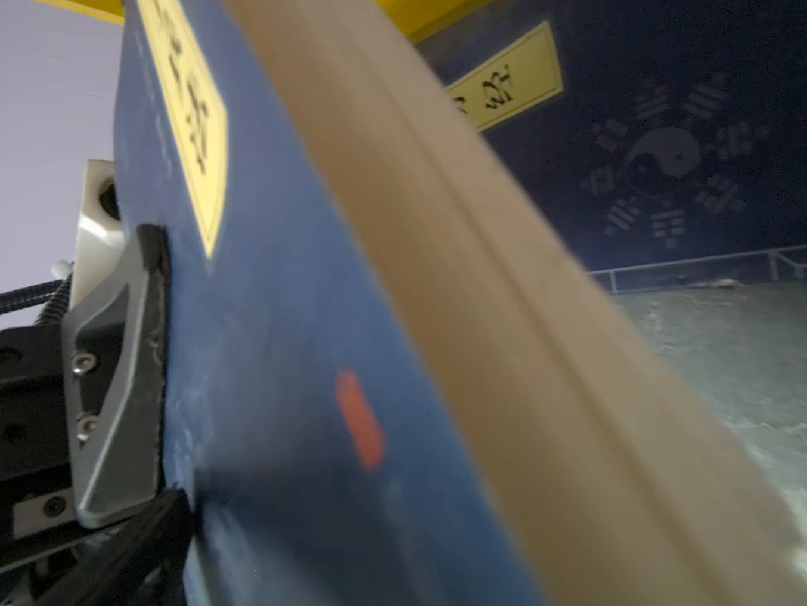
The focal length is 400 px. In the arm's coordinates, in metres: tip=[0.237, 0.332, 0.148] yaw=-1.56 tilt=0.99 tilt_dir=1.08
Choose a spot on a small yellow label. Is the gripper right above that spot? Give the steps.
Small yellow label: pixel (515, 80)
Going straight down, the gripper lands at: (618, 396)
Error right in the picture: about -0.046 m
Error up in the picture: about 0.137 m
Picture right, in the arm's axes = (cos(yaw), sin(yaw)) = (cos(-1.56), sin(-1.56)) = (0.011, -1.000)
Picture up, in the arm's axes = (-sin(yaw), cos(yaw)) = (1.000, 0.011)
Move = error right * picture right + error up * picture up = -0.046 * (0.011, -1.000) + 0.137 * (1.000, 0.011) = (0.136, 0.048) m
Target = tip + move = (0.237, 0.332) + (0.136, 0.048) = (0.373, 0.380) m
Distance to move = sqrt(0.136^2 + 0.048^2) = 0.144 m
Lined up (within 0.02 m)? 0.144 >= 0.02, so no
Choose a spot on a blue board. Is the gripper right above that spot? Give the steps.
Blue board: pixel (674, 162)
Going straight down, the gripper lands at: (618, 396)
Error right in the picture: about 0.020 m
Error up in the picture: about 0.090 m
Picture right, in the arm's axes = (cos(yaw), sin(yaw)) = (cos(-1.56), sin(-1.56)) = (0.011, -1.000)
Picture up, in the arm's axes = (-sin(yaw), cos(yaw)) = (1.000, 0.011)
Move = error right * picture right + error up * picture up = 0.020 * (0.011, -1.000) + 0.090 * (1.000, 0.011) = (0.090, -0.019) m
Target = tip + move = (0.237, 0.332) + (0.090, -0.019) = (0.327, 0.313) m
Distance to move = sqrt(0.090^2 + (-0.019)^2) = 0.092 m
Lined up (within 0.02 m)? 0.092 >= 0.02, so no
